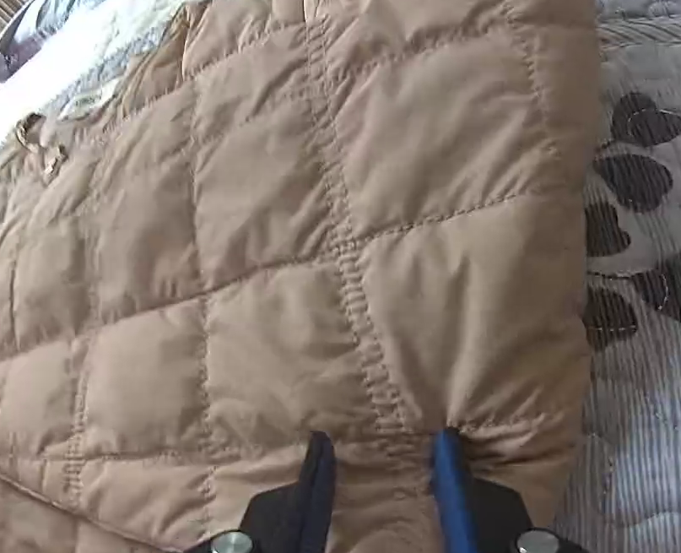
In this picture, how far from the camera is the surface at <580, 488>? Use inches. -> ~4.2 inches.
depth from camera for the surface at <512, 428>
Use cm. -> ~10.5 centimetres.
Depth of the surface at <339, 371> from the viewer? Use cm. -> ~12.3 centimetres.
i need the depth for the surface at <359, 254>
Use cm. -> ~13.2 centimetres.
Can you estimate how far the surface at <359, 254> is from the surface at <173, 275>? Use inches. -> ~2.5 inches.
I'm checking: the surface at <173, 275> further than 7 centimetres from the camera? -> Yes.
